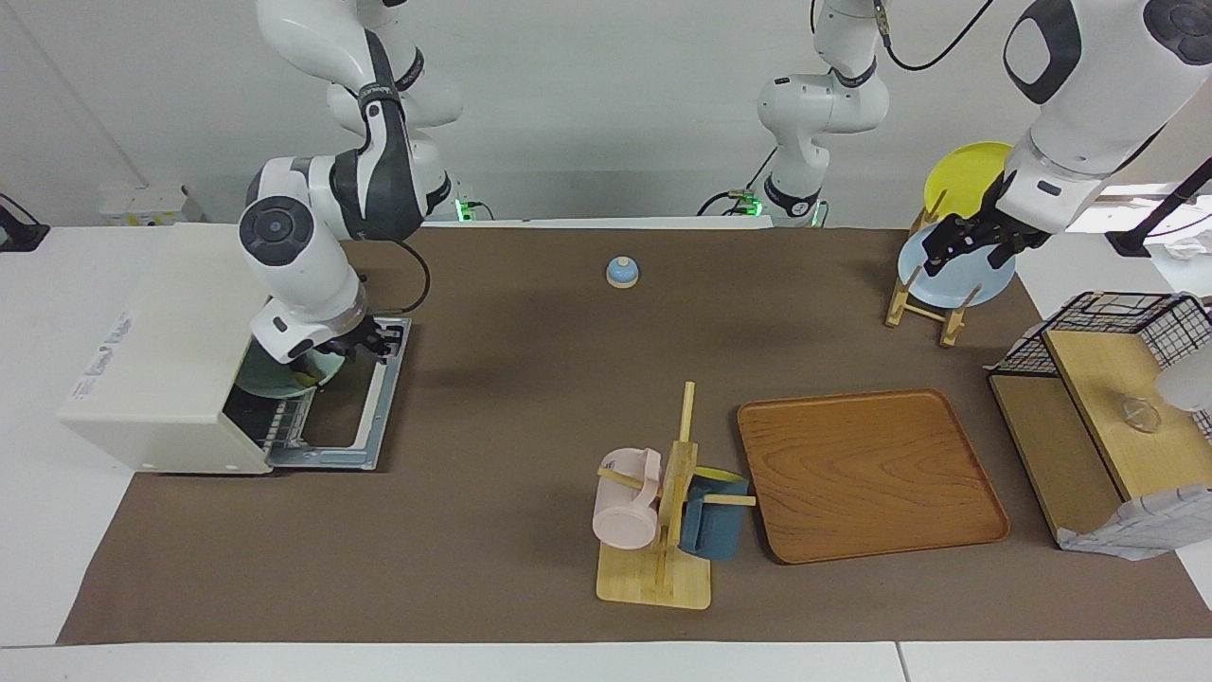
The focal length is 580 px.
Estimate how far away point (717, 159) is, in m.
1.869
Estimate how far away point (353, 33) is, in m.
0.665
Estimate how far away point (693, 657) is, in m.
0.774
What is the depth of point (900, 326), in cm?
110.1
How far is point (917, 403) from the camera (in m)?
1.002
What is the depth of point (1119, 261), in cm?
123.2
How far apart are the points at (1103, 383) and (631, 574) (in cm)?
74.5
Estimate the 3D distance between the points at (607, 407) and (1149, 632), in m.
0.826
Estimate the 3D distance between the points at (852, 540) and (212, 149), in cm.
198.8
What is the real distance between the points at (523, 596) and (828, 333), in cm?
70.2
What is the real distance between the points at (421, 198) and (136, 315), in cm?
50.5
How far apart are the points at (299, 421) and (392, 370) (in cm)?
16.0
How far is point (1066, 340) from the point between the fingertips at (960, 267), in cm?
28.2
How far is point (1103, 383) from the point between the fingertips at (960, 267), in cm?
31.1
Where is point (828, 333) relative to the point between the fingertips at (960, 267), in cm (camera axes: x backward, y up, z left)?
-30.7, -8.5, 5.9
